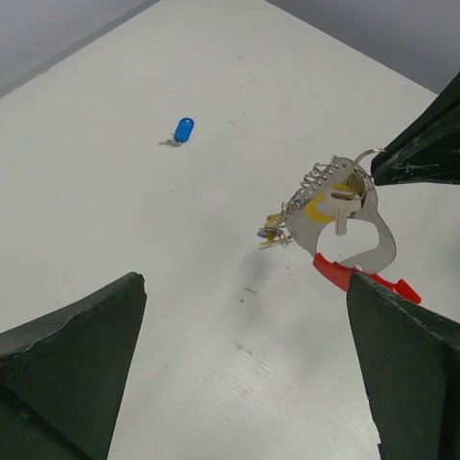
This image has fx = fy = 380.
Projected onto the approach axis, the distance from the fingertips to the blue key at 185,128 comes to 38.5cm.
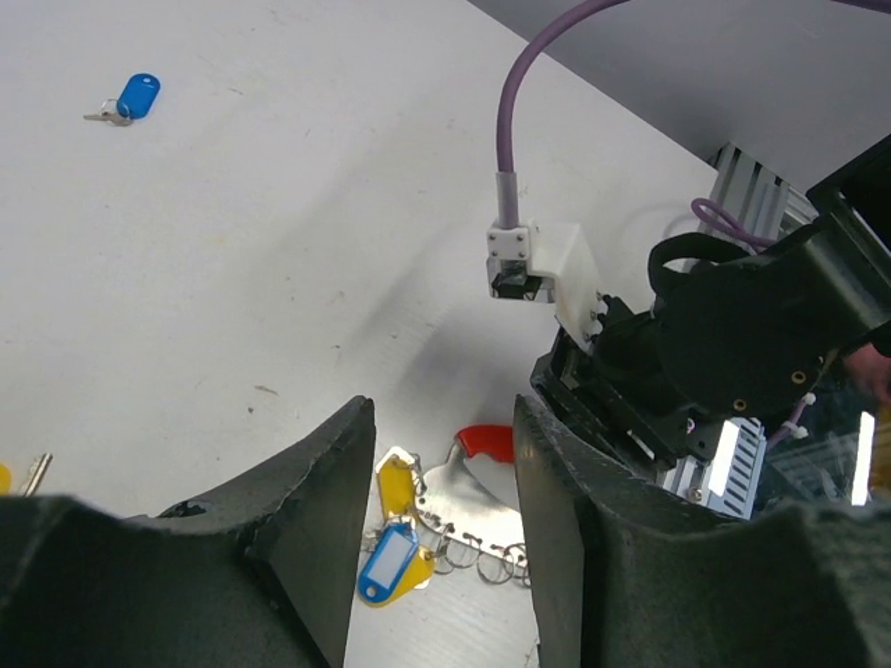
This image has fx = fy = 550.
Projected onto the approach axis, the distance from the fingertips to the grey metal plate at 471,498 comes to 7.1cm.
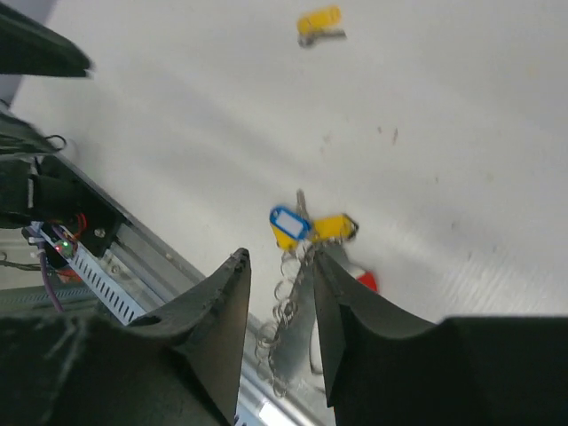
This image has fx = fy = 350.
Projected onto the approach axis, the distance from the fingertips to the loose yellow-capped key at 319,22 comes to 31.6cm.
